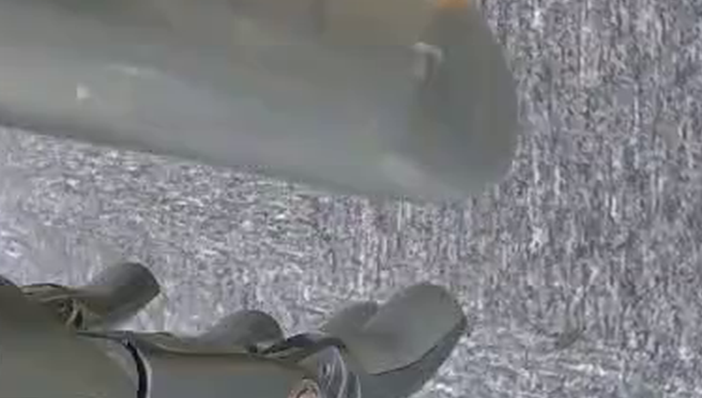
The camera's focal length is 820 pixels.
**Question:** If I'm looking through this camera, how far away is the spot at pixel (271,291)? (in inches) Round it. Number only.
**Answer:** 29

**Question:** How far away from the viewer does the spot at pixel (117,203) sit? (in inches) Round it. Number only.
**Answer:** 33

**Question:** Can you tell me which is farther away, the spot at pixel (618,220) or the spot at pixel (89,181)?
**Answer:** spot at pixel (89,181)

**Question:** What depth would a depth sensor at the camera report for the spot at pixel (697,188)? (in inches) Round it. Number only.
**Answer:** 21

